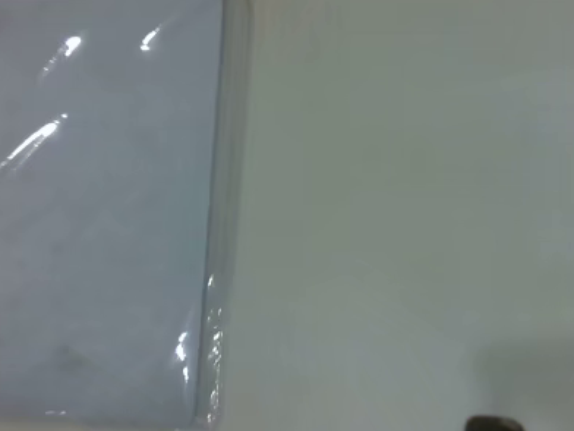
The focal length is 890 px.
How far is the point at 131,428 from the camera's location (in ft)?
1.371

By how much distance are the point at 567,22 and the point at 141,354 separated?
0.853 feet

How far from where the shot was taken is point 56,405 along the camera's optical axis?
0.424 meters

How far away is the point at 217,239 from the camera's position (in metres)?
0.431

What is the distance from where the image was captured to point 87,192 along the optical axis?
1.457 feet

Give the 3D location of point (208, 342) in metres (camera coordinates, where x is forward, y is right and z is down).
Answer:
(0.421, -0.037, 0.060)

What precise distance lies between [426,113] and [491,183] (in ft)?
0.153

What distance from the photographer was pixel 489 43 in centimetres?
43.5

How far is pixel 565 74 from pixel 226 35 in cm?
16.9

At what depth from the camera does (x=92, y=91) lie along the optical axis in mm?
456

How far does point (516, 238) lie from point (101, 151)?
206mm

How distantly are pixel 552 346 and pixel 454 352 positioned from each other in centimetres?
4.5

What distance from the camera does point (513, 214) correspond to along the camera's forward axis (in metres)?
0.415

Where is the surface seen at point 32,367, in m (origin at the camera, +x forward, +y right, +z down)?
(0.429, -0.119, 0.072)

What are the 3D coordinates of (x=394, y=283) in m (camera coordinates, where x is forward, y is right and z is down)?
(0.416, 0.051, 0.032)

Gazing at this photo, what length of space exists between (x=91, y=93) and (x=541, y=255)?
0.769 feet

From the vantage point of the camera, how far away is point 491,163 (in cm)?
42.2

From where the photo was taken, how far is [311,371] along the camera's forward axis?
0.412 metres
